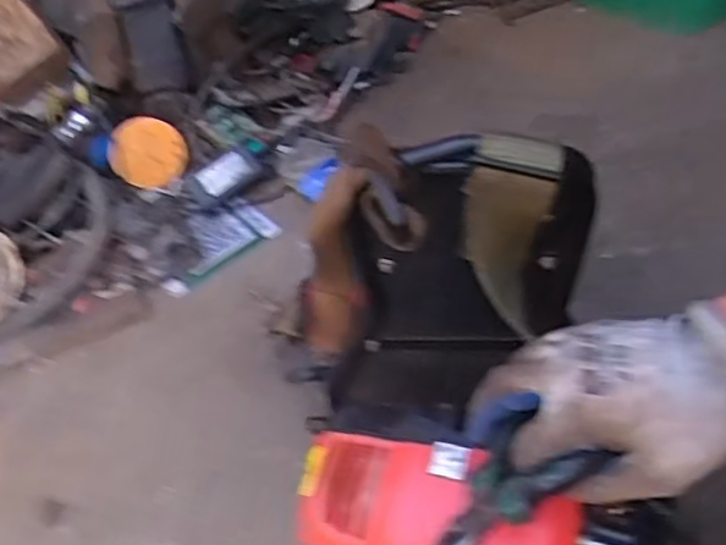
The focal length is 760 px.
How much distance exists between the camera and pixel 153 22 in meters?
1.040

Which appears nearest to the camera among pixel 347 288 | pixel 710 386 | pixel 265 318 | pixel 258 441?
pixel 710 386

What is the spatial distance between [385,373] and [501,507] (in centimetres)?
31.3

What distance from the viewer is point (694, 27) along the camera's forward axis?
51.72 inches

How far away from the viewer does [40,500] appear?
0.795 metres

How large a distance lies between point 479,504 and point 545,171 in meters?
0.188

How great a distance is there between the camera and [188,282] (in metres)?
0.974

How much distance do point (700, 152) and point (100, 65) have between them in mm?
872

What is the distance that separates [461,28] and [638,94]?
342mm

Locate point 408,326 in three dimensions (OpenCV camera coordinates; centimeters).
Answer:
(3.9, 4.6, 65.9)

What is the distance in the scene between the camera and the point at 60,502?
2.593ft

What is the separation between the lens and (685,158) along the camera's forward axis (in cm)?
109.0

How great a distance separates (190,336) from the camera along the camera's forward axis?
0.910 meters

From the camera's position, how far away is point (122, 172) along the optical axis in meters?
1.074

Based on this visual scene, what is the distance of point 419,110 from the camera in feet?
4.022

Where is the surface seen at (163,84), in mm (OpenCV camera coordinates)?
(-293, -275, 1081)

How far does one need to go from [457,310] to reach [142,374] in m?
0.424

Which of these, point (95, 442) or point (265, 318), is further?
point (265, 318)

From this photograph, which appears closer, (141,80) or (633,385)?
(633,385)

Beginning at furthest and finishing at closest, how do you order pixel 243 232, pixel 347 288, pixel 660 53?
1. pixel 660 53
2. pixel 243 232
3. pixel 347 288

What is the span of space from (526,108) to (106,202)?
2.168 feet

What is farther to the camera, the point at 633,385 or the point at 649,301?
the point at 649,301

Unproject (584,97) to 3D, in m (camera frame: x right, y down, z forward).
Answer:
(0.356, -0.283, 1.212)
